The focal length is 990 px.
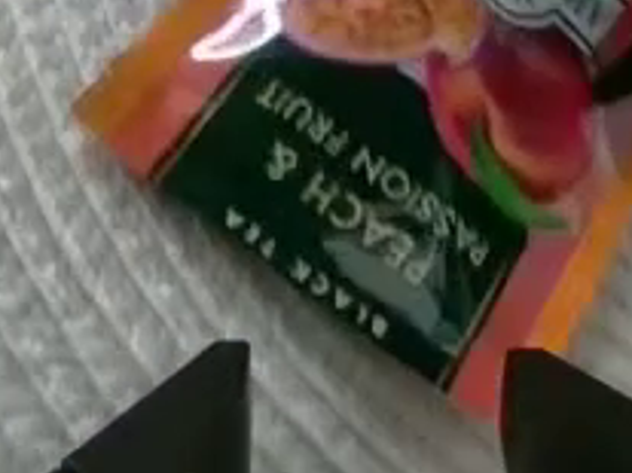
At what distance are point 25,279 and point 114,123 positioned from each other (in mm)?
21

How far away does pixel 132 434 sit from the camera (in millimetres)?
79

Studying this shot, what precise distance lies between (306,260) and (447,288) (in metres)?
0.019

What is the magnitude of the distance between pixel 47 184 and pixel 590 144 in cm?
7.5

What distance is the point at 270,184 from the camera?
0.122 metres

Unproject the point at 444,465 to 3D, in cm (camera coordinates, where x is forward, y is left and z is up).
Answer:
(12.8, -1.6, -2.9)

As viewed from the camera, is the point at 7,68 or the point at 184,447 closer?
the point at 184,447

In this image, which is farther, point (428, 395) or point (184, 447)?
point (428, 395)

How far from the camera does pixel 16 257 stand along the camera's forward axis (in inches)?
4.47

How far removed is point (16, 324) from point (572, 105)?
81 mm

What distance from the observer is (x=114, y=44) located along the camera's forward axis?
0.399ft

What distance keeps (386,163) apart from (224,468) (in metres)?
0.057

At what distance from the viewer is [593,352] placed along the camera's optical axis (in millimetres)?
138

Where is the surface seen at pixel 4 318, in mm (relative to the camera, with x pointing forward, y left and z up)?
(112, 35, -9)

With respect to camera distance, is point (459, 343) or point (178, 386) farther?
point (459, 343)

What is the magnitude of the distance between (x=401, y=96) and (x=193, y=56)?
2.8 cm

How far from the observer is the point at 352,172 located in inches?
4.96

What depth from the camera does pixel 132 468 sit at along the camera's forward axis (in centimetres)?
7.3

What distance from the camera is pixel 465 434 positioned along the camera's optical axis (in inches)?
5.11

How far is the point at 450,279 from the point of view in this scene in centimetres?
12.8

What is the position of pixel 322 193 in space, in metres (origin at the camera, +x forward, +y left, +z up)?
(0.124, -0.001, 0.005)
